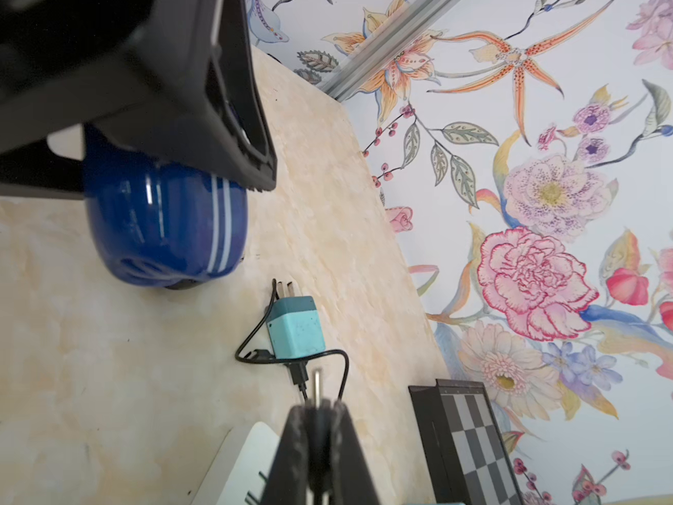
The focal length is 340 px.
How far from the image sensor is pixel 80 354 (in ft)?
0.568

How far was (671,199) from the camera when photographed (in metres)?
0.443

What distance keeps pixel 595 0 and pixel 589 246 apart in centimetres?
31.8

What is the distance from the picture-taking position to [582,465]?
0.492 meters

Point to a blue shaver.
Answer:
[163,226]

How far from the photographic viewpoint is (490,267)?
550 mm

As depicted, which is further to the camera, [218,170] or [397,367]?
[397,367]

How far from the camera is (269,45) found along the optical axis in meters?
0.543

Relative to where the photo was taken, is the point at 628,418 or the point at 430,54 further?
the point at 430,54

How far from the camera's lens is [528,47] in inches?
20.73

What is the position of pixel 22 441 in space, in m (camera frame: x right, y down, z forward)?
(-0.137, 0.077, 0.145)

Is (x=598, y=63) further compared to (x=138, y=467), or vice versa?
(x=598, y=63)

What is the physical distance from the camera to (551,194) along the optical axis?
20.01 inches

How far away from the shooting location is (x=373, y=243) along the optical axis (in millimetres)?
518

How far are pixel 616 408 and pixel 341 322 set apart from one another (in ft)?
1.248

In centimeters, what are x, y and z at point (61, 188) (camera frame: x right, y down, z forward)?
(-7.6, -1.6, 8.9)

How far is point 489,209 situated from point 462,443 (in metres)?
0.315

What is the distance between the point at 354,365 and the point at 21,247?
0.945 feet
